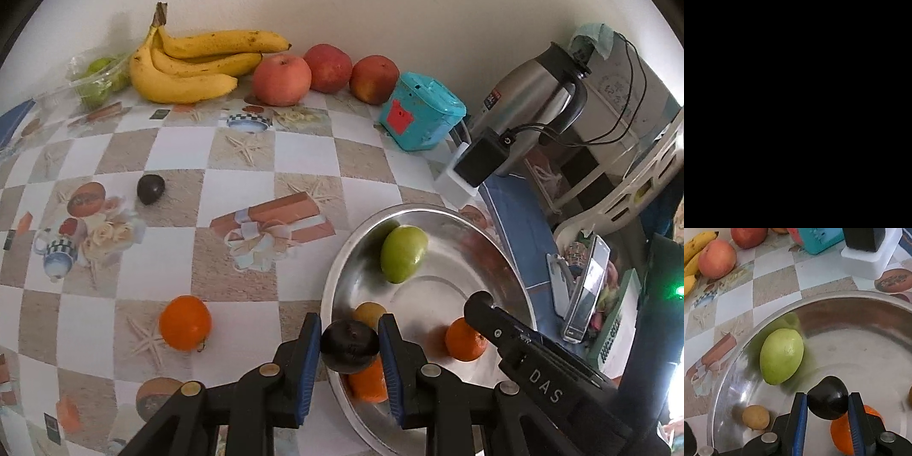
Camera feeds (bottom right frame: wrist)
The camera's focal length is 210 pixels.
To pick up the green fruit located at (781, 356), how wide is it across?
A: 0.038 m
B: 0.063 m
A: 0.038 m
